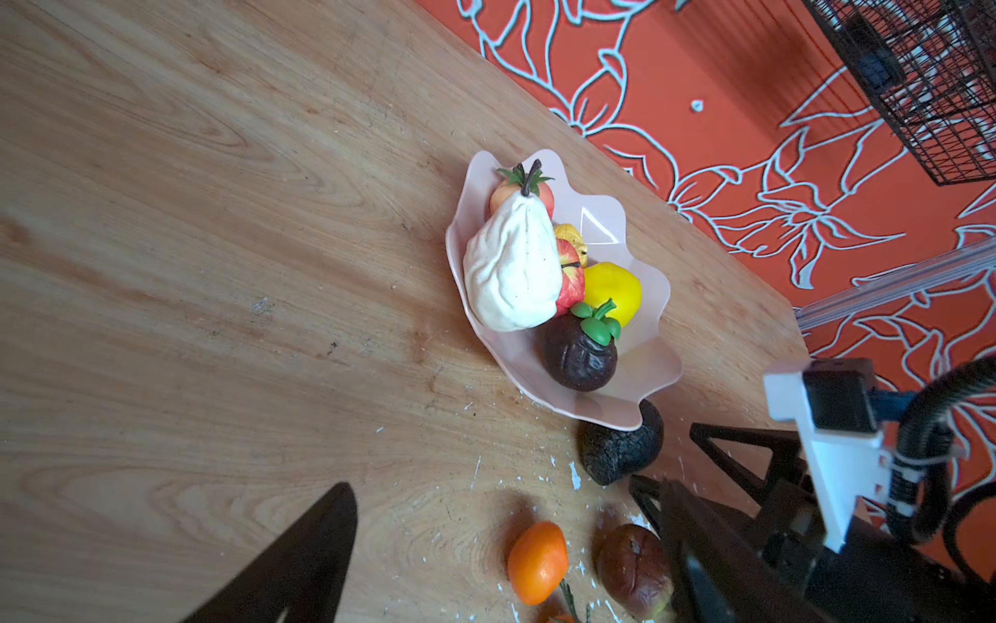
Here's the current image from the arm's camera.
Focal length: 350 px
The gap from the gripper tips to the avocado @ 619,447 is around 8.3 inches.
